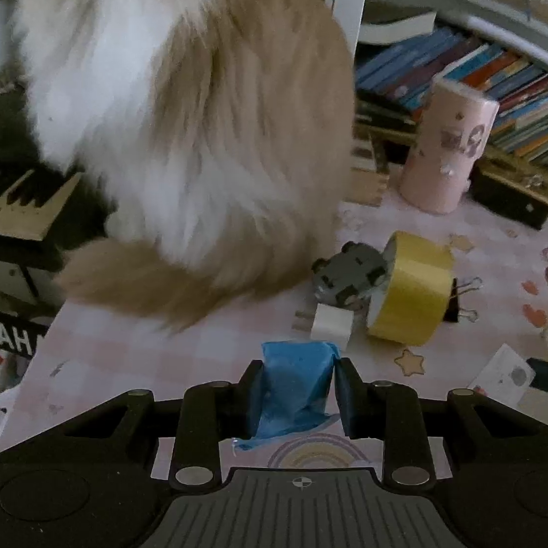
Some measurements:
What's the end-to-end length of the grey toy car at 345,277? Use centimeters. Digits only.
6.4
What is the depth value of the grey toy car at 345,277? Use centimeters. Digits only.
29.0
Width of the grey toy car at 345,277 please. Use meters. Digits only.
0.041
